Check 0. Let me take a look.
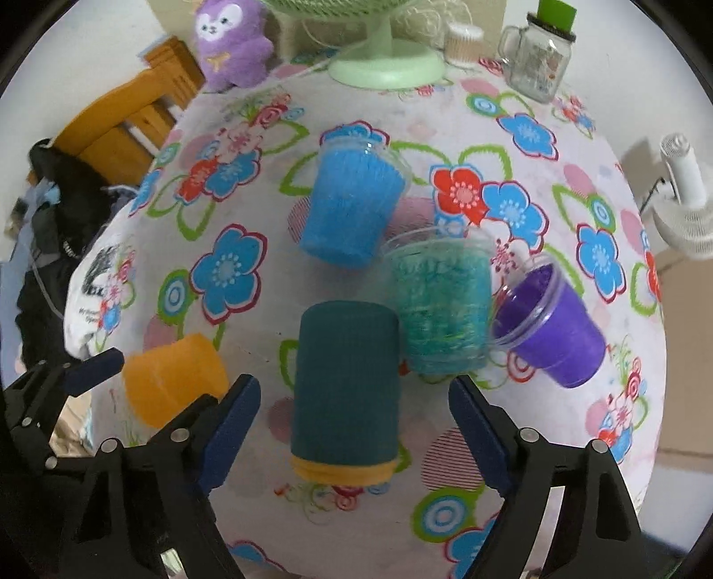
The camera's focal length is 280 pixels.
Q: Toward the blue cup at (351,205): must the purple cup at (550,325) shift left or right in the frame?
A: Left
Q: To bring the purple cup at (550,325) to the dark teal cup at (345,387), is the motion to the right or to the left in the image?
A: Left
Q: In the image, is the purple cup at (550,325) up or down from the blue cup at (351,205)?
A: Down
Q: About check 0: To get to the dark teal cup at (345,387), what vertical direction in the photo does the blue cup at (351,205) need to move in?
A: Down
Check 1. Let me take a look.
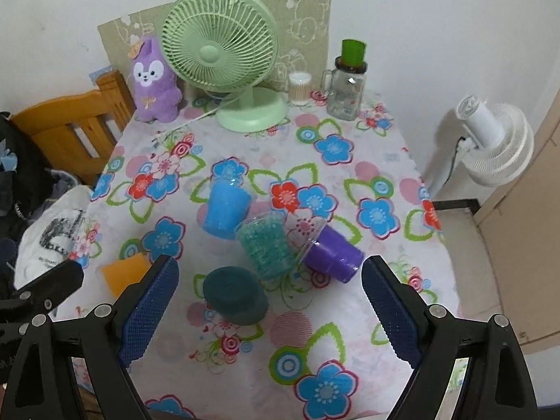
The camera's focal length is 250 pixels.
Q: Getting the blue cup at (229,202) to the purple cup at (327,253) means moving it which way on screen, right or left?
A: Right
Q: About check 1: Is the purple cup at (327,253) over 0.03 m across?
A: Yes
